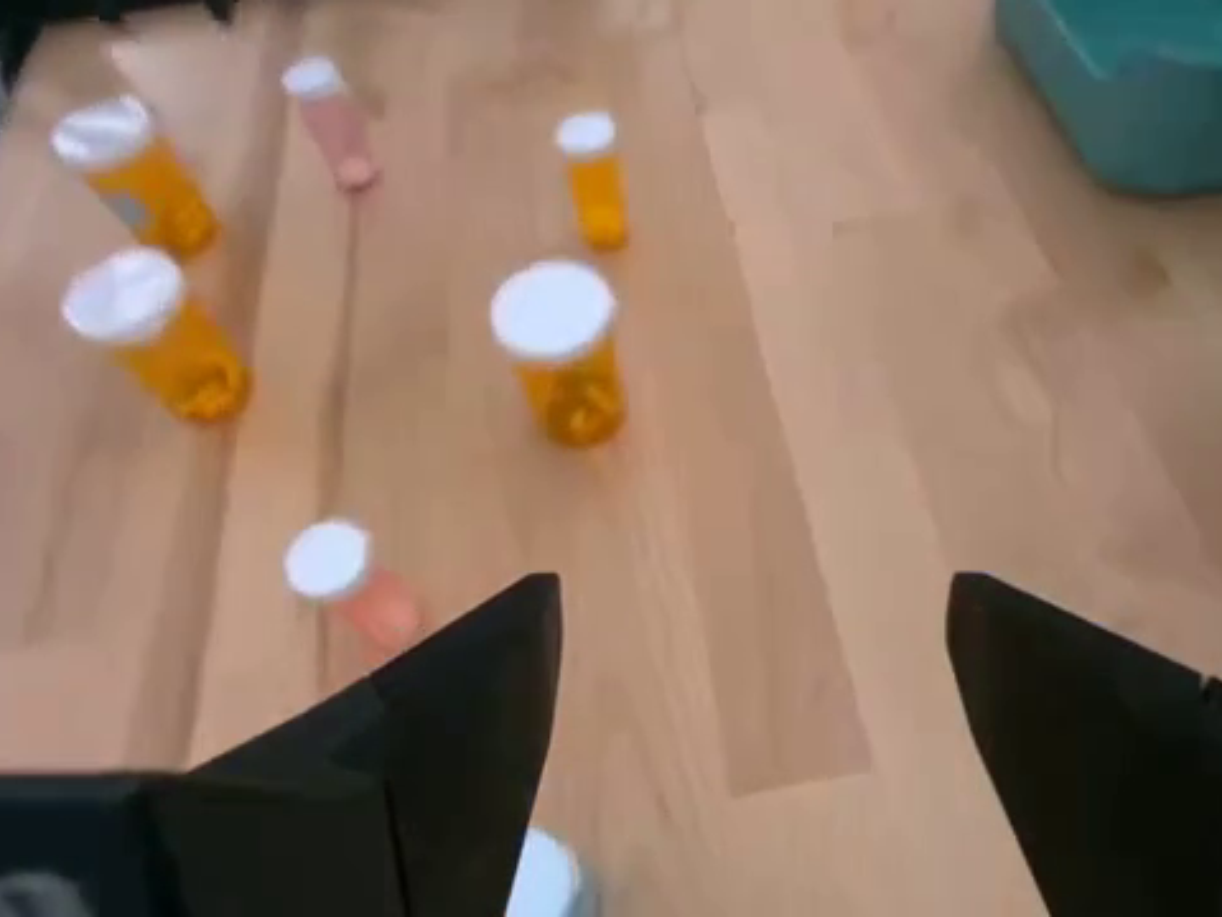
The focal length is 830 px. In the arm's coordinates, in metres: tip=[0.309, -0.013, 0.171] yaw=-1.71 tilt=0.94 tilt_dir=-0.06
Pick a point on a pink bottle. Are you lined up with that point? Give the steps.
Pink bottle: at (332, 574)
Where the gripper would land if lowered vertically: (766, 832)
Gap right in the image: about -0.129 m
Gap up in the image: about 0.066 m
Image right, in the arm's axes = (cos(yaw), sin(yaw)) = (cos(-1.71), sin(-1.71)) = (-0.139, -0.990)
Image up, in the arm's axes = (-sin(yaw), cos(yaw)) = (0.990, -0.139)
Move = gap right * image right + gap up * image up = -0.129 * (-0.139, -0.990) + 0.066 * (0.990, -0.139) = (0.083, 0.119) m
Target = tip + move = (0.309, -0.013) + (0.083, 0.119) = (0.392, 0.106) m
Length of the move = sqrt(0.083^2 + 0.119^2) = 0.145 m
Lined up (within 0.02 m)? 0.145 >= 0.02, so no
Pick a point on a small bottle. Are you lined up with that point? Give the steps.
Small bottle: at (316, 85)
Where the gripper would land if lowered vertically: (766, 832)
Gap right in the image: about -0.198 m
Gap up in the image: about 0.325 m
Image right, in the arm's axes = (cos(yaw), sin(yaw)) = (cos(-1.71), sin(-1.71)) = (-0.139, -0.990)
Image up, in the arm's axes = (-sin(yaw), cos(yaw)) = (0.990, -0.139)
Move = gap right * image right + gap up * image up = -0.198 * (-0.139, -0.990) + 0.325 * (0.990, -0.139) = (0.349, 0.151) m
Target = tip + move = (0.309, -0.013) + (0.349, 0.151) = (0.658, 0.138) m
Length of the move = sqrt(0.349^2 + 0.151^2) = 0.380 m
Lined up (within 0.02 m)? 0.380 >= 0.02, so no
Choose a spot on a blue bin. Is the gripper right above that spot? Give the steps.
Blue bin: at (1187, 85)
Where the gripper would land if lowered vertically: (766, 832)
Gap right in the image: about 0.190 m
Gap up in the image: about 0.272 m
Image right, in the arm's axes = (cos(yaw), sin(yaw)) = (cos(-1.71), sin(-1.71)) = (-0.139, -0.990)
Image up, in the arm's axes = (-sin(yaw), cos(yaw)) = (0.990, -0.139)
Move = gap right * image right + gap up * image up = 0.190 * (-0.139, -0.990) + 0.272 * (0.990, -0.139) = (0.243, -0.226) m
Target = tip + move = (0.309, -0.013) + (0.243, -0.226) = (0.552, -0.239) m
Length of the move = sqrt(0.243^2 + (-0.226)^2) = 0.332 m
Lined up (within 0.02 m)? 0.332 >= 0.02, so no
